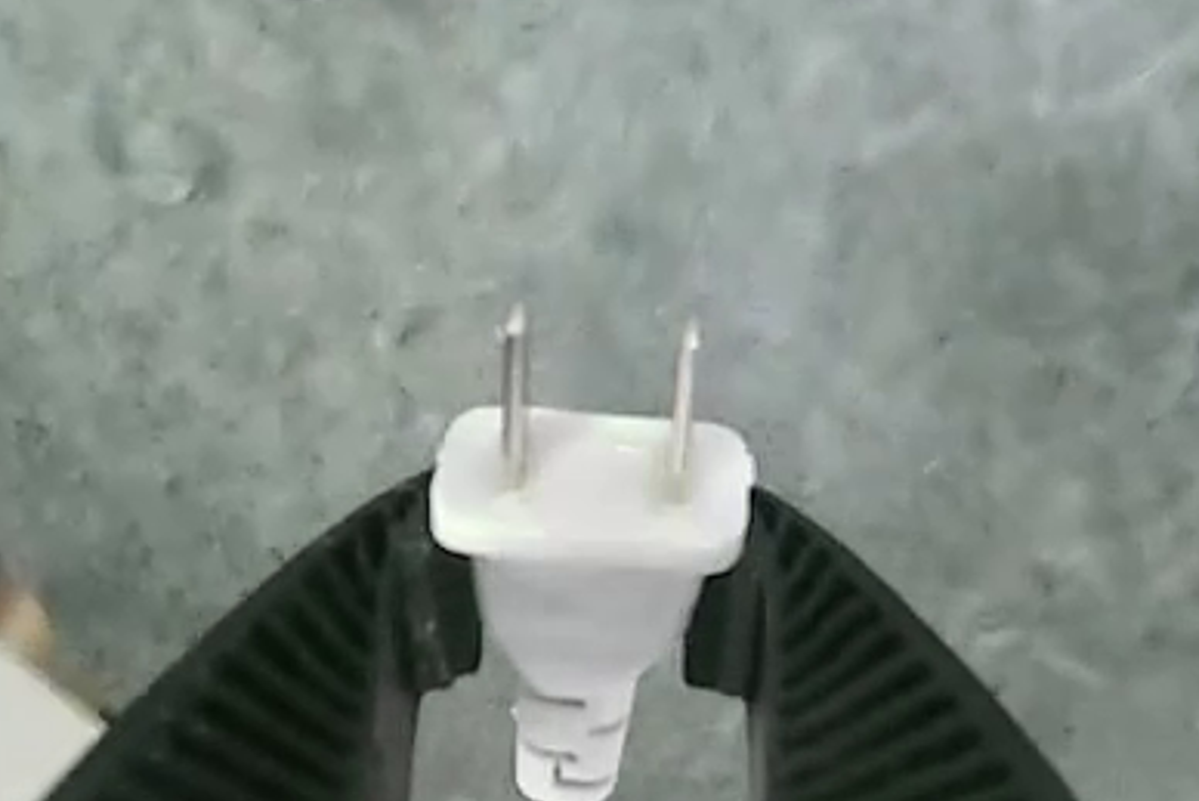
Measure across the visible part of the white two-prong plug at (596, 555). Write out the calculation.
Actual size ≈ 2.6 cm
Edges: (437, 469), (691, 606)
Apparent size = sqrt((691 - 437)^2 + (606 - 469)^2) = 289 px
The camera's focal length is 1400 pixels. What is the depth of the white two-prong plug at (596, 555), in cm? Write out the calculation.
Depth = focal length * actual size / apparent size = 1400 * 2.6 / 289 = 12.6 cm
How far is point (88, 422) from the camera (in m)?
0.229
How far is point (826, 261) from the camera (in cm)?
22.0
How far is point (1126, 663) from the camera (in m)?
0.262
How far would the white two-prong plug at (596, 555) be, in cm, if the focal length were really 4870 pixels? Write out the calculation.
Depth = focal length * actual size / apparent size = 4870 * 2.6 / 289 = 43.8 cm
